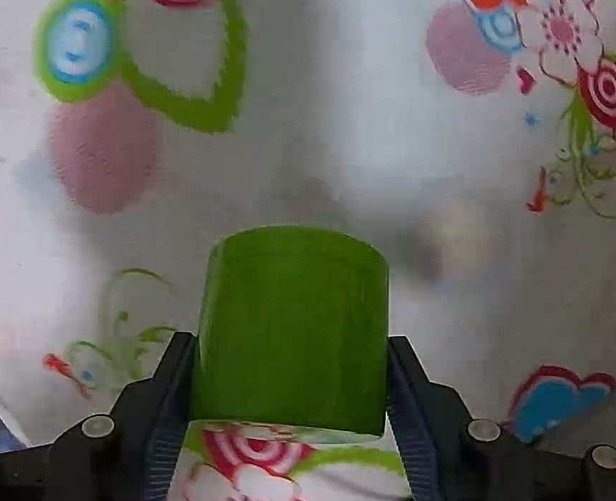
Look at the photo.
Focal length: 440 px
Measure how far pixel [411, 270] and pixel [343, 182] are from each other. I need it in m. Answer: Around 0.042 m
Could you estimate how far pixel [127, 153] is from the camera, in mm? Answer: Around 167 mm
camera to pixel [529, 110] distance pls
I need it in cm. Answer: Around 14.7 cm
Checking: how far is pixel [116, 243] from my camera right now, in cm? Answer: Around 17.5 cm
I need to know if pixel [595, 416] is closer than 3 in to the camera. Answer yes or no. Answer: No
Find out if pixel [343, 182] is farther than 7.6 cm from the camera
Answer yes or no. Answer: Yes
